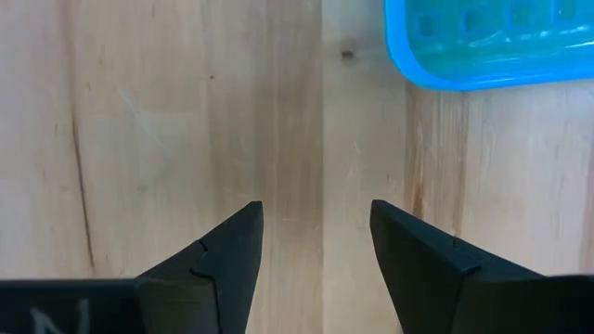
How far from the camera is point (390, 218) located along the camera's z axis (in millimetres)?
90

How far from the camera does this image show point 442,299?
6.6 centimetres

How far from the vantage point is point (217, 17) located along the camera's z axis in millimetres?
107

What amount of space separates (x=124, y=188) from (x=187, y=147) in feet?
0.10

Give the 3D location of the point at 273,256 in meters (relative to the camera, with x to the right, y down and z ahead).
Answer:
(-0.009, 0.038, 0.126)

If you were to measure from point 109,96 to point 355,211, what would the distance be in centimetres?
10.3

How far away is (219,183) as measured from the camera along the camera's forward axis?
119 mm

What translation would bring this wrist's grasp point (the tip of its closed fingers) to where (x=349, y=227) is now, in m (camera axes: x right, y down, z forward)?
(0.012, 0.007, 0.016)

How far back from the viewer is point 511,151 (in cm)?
12.3

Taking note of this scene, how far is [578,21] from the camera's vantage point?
4.37 inches

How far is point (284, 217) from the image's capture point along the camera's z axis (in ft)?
0.40

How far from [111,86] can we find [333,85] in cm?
8.2

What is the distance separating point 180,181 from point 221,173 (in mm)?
16

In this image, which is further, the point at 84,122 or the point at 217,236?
the point at 84,122

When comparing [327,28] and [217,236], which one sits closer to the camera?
[217,236]

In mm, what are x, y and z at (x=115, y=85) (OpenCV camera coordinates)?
(-66, -29, 110)

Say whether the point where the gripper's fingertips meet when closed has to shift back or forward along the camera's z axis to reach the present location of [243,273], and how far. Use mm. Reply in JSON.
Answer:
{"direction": "back", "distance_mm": 32}

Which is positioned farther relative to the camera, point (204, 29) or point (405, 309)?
point (204, 29)

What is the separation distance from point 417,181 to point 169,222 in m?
0.10

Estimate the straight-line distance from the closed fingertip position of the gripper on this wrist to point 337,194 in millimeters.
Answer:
16

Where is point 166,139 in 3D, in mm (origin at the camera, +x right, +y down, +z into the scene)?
(-49, -10, 114)

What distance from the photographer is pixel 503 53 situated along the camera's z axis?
0.365 ft

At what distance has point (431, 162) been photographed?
122mm

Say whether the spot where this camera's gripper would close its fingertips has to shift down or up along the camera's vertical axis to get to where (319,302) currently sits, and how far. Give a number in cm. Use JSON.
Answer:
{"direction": "down", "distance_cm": 4.1}
